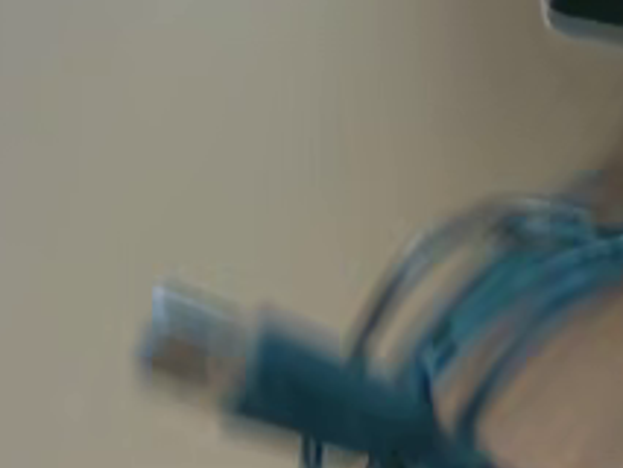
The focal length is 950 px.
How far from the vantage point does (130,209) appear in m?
0.652

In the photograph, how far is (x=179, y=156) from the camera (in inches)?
26.26

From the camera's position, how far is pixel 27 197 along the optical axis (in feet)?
2.023

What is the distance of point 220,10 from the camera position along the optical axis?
67.6 centimetres

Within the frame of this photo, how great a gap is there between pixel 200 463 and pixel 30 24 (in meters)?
0.317

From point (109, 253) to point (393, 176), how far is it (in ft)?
0.778

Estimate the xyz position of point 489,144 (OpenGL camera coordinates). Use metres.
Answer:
(0.157, 0.078, -0.817)

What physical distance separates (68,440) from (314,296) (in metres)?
0.203

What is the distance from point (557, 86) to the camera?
0.857 metres

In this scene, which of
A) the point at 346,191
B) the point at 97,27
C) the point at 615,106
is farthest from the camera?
the point at 615,106

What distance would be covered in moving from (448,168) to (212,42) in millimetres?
233

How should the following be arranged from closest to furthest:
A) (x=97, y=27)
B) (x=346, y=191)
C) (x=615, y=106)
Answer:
(x=97, y=27) → (x=346, y=191) → (x=615, y=106)

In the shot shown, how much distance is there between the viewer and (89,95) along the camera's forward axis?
0.632m

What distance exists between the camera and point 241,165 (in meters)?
0.693

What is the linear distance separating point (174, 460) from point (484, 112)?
38.2 cm

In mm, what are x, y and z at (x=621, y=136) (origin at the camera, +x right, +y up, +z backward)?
(307, 97, -909)

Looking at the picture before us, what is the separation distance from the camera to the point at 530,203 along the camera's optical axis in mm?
848

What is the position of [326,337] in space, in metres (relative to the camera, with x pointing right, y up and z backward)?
(0.013, -0.080, -0.741)

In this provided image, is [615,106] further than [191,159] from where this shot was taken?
Yes

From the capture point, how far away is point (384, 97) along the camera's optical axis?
2.477 ft

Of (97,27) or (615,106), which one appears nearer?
(97,27)

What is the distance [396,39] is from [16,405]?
0.388m
